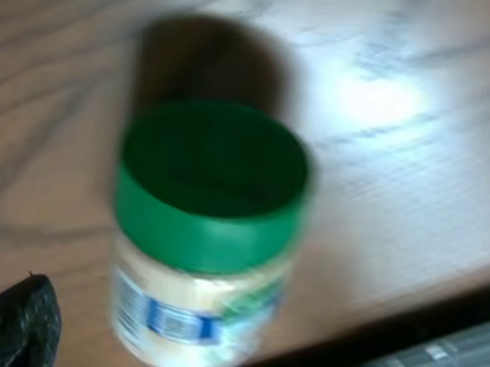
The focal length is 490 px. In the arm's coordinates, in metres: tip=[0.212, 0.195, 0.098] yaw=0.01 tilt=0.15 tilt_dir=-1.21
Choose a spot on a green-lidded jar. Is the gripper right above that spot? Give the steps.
Green-lidded jar: pixel (215, 166)
Where the gripper would land: (269, 74)
Offset right in the image ~ -0.017 m
Offset up in the image ~ -0.009 m
Image right, in the arm's axes = (cos(yaw), sin(yaw)) = (cos(0.01), sin(0.01)) = (1.000, 0.010)
Image up, in the arm's axes = (-sin(yaw), cos(yaw)) = (-0.010, 1.000)
Move = offset right * image right + offset up * image up = -0.017 * (1.000, 0.010) + (-0.009) * (-0.010, 1.000) = (-0.017, -0.009) m
Target = tip + move = (0.212, 0.195) + (-0.017, -0.009) = (0.195, 0.186) m
Length of the move = sqrt((-0.017)**2 + (-0.009)**2) = 0.019 m
Lined up (within 0.02 m)? 0.019 < 0.02, so yes
